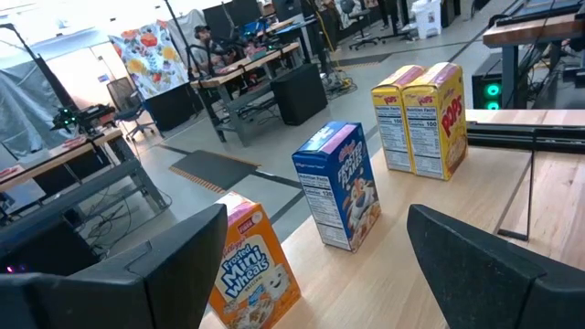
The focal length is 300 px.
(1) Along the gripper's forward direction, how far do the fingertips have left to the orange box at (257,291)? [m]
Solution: 0.101 metres
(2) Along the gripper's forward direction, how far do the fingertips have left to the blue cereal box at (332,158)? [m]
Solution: 0.157 metres
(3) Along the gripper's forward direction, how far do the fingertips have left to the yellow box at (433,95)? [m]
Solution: 0.230 metres
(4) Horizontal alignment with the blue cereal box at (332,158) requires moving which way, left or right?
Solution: right
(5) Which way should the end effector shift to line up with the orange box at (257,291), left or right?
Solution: left
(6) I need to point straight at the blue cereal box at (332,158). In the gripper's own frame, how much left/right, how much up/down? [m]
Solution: right: 0.023 metres; down: 0.029 metres
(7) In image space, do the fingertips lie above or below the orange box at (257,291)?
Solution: above
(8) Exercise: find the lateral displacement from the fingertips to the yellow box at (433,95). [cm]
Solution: right: 14.0 centimetres
